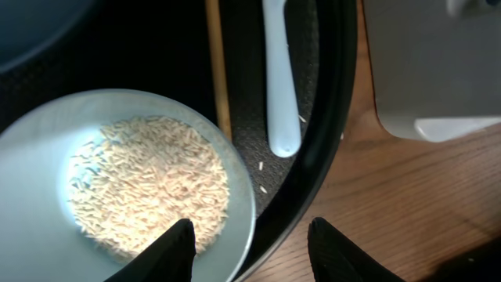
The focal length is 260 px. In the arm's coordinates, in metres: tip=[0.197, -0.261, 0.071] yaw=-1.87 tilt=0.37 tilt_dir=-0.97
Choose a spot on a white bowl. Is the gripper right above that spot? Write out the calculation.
White bowl: at (48, 254)
Going straight down, the gripper lands at: (229, 184)
Error right in the picture: about -0.097 m
Error up in the picture: about -0.033 m
Picture right, in the arm's axes = (cos(yaw), sin(yaw)) = (cos(-1.87), sin(-1.87)) = (-0.295, -0.956)
Picture up, in the arm's axes = (-sin(yaw), cos(yaw)) = (0.956, -0.295)
Move = error right * picture right + error up * picture up = -0.097 * (-0.295, -0.956) + (-0.033) * (0.956, -0.295) = (-0.003, 0.102) m
New position = tip + move = (0.197, -0.261) + (-0.003, 0.102) = (0.194, -0.159) m
Distance to move = sqrt((-0.003)^2 + 0.102^2) = 0.102 m
Lined up (within 0.02 m)? 0.102 >= 0.02, so no
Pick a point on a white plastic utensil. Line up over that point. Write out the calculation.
White plastic utensil: at (282, 117)
Going straight down, the gripper lands at: (229, 184)
Error right in the picture: about 0.035 m
Error up in the picture: about 0.038 m
Picture right, in the arm's axes = (cos(yaw), sin(yaw)) = (cos(-1.87), sin(-1.87)) = (-0.295, -0.956)
Picture up, in the arm's axes = (-sin(yaw), cos(yaw)) = (0.956, -0.295)
Move = error right * picture right + error up * picture up = 0.035 * (-0.295, -0.956) + 0.038 * (0.956, -0.295) = (0.026, -0.045) m
New position = tip + move = (0.197, -0.261) + (0.026, -0.045) = (0.223, -0.306) m
Distance to move = sqrt(0.026^2 + (-0.045)^2) = 0.052 m
Lined up already (within 0.02 m)? 0.052 >= 0.02, so no
